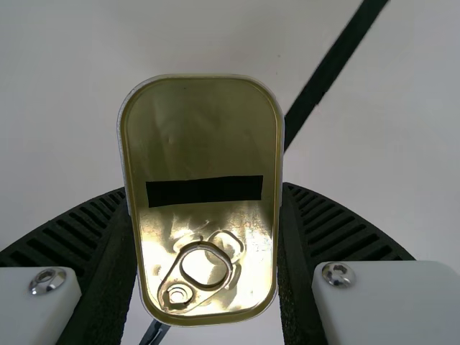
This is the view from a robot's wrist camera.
Determine whether the tin is wider than 10 centimeters.
No
Looking at this picture, how long is the tin? Tell me briefly.
Somewhere around 9.3 centimeters.
Estimate depth: the tin. Tell me briefly.
Around 9.8 centimeters.
